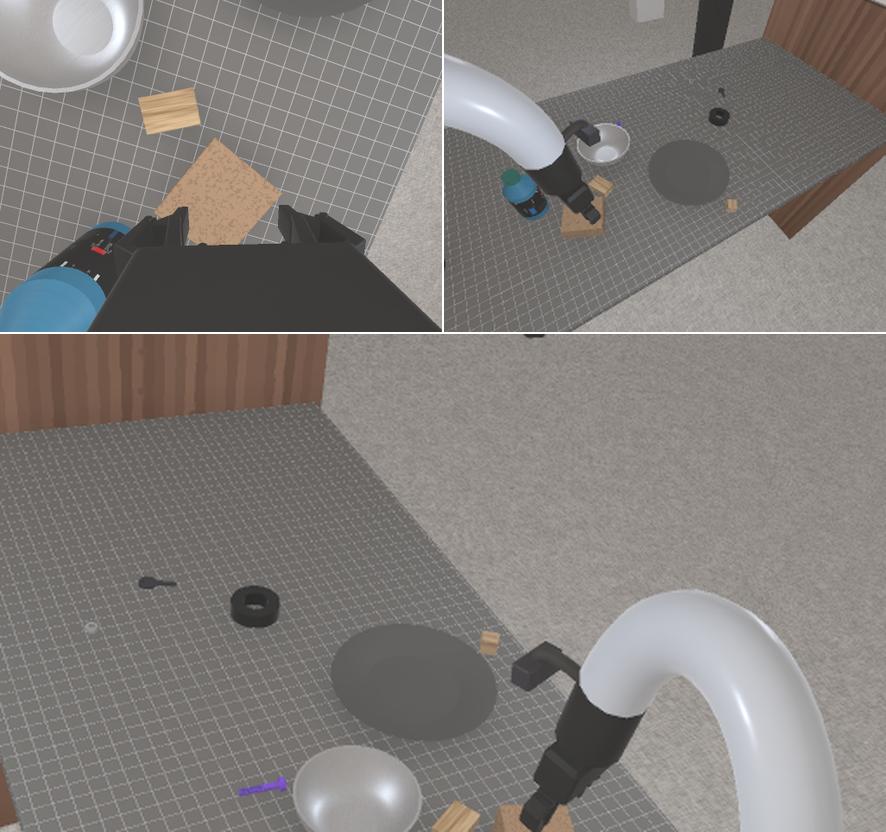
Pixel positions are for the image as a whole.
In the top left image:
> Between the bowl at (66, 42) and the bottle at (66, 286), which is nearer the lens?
bottle
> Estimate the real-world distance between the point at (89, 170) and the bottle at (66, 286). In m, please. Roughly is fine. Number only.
0.11
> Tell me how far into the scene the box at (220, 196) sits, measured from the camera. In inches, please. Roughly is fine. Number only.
7
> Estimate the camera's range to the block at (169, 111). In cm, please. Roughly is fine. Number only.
19
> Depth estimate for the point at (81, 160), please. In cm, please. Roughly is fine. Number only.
21
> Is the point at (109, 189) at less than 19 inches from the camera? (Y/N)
Y
